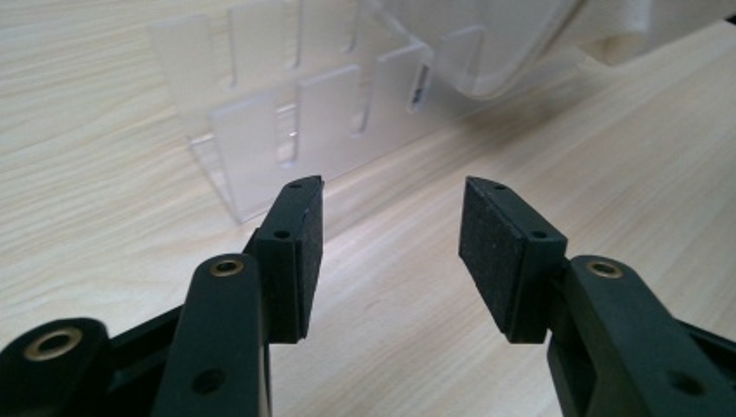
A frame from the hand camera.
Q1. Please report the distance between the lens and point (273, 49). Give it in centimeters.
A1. About 20.1 cm from the camera.

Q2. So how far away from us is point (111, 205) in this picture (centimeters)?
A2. About 18.3 cm from the camera.

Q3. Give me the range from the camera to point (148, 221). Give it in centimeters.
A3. 18.0 cm or so.

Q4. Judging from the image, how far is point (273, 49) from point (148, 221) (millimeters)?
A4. Close to 108 mm.

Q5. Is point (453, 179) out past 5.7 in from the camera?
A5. yes

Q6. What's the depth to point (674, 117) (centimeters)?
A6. Estimated at 27.9 cm.

